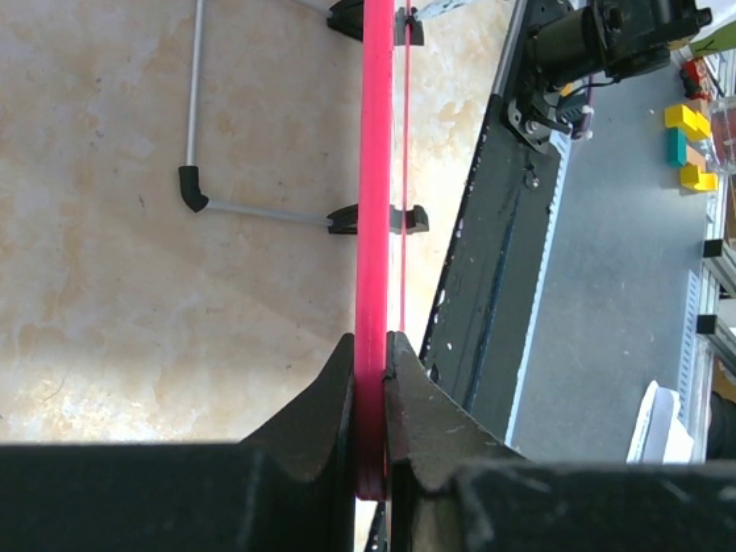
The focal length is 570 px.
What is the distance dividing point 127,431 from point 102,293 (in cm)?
7.2

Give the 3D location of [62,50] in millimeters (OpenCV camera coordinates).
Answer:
(-153, -113, 283)

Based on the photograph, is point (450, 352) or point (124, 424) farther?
point (450, 352)

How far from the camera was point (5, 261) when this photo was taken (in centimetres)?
26.1

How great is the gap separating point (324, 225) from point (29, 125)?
7.03 inches

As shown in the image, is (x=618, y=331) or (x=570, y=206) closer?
(x=570, y=206)

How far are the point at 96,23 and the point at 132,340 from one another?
167 millimetres

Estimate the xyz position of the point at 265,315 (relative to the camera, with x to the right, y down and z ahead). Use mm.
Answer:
(-63, 24, 349)

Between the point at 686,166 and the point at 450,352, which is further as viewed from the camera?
the point at 686,166

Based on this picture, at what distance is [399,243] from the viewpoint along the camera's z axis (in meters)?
0.43

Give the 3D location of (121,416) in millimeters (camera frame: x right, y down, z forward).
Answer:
(-125, 71, 289)

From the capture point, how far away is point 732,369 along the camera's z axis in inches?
35.48

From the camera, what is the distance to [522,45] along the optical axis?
0.56 m

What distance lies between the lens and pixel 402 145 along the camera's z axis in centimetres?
44.0

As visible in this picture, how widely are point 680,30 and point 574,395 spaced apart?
0.34 meters

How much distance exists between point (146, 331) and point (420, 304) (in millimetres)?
211

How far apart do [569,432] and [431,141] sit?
0.32 meters

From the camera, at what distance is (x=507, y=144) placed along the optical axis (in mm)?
531

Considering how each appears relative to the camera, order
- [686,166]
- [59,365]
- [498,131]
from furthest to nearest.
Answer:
[686,166], [498,131], [59,365]

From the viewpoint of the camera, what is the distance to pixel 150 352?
301 millimetres

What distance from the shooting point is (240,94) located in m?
0.35

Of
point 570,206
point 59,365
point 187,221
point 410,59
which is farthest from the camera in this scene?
point 570,206

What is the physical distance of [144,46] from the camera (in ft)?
1.02
